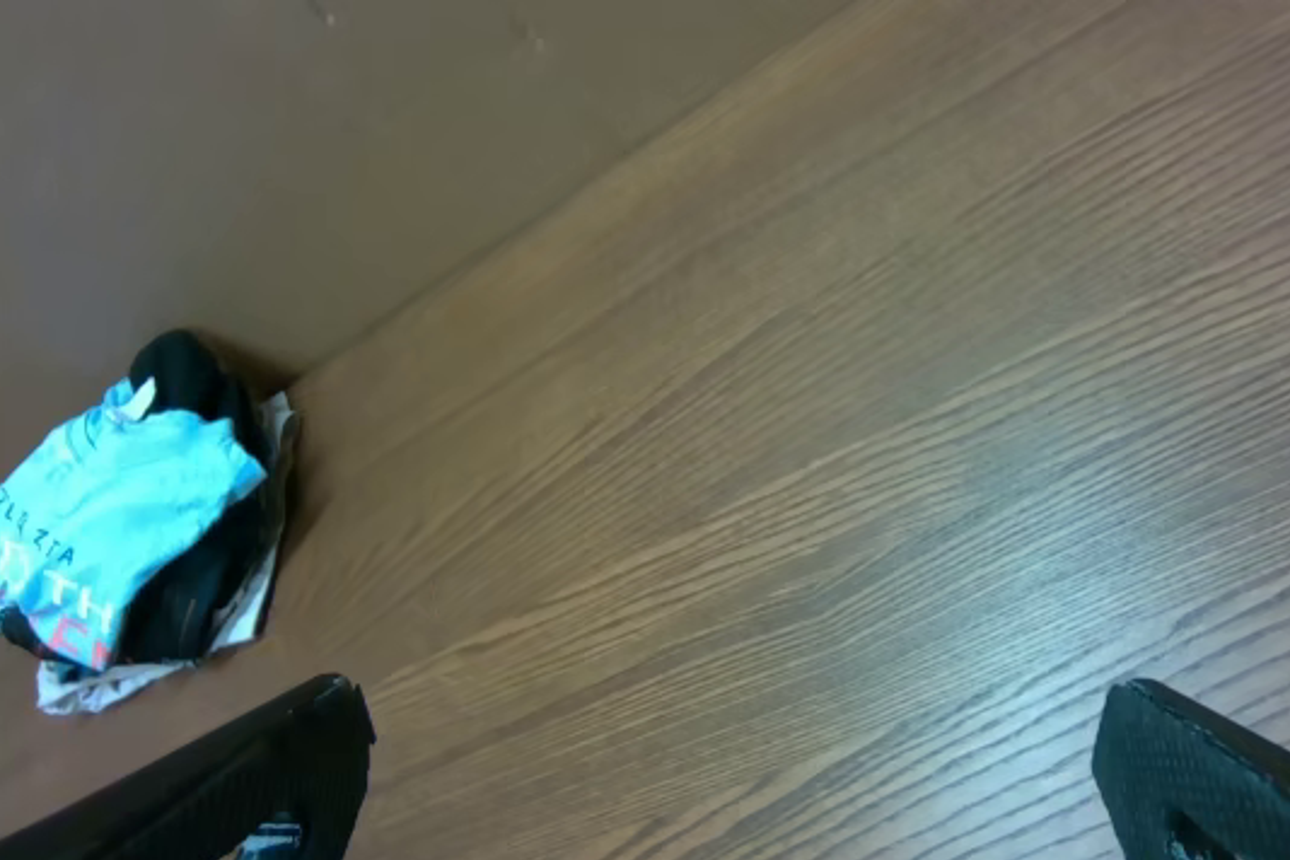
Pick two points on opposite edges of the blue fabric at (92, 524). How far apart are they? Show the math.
Real size ≈ 20.4 cm
Endpoints: (20, 610), (187, 413)
Apparent size = √((187 − 20)² + (610 − 413)²) = 258 px
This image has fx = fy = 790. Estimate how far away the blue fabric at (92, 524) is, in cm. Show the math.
Distance from the camera = focal length × real size / apparent size = 790 × 20.4 / 258 = 62.5 cm
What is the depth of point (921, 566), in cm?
43.8
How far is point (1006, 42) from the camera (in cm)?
55.6
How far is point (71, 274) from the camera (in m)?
0.668
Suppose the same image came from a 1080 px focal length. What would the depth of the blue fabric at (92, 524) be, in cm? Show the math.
Distance from the camera = focal length × real size / apparent size = 1080 × 20.4 / 258 = 85.4 cm
